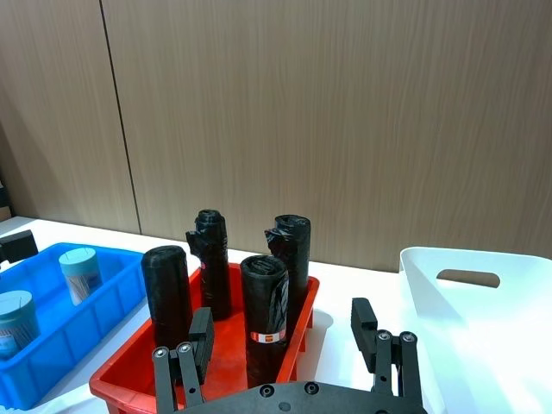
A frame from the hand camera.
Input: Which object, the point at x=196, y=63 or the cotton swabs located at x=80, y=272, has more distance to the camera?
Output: point at x=196, y=63
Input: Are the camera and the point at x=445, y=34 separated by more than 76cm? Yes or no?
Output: No
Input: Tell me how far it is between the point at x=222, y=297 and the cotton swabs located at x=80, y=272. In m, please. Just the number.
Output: 0.212
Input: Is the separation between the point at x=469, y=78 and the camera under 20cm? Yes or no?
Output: No
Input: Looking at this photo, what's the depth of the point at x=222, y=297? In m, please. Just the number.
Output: 0.473
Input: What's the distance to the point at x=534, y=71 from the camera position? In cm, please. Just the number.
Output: 43.7
